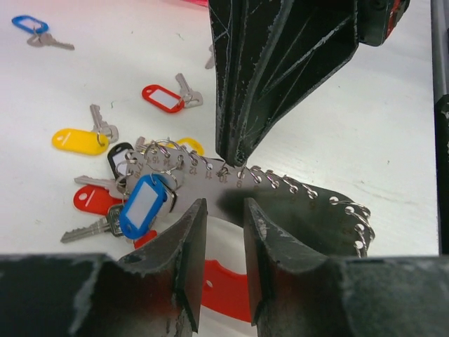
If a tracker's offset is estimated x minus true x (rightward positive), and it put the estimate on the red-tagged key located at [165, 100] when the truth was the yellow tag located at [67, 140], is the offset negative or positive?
Positive.
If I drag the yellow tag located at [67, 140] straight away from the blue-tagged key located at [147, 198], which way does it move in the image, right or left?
Left.
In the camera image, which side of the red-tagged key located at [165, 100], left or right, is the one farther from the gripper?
Left.
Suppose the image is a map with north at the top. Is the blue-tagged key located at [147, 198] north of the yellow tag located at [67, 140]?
No.
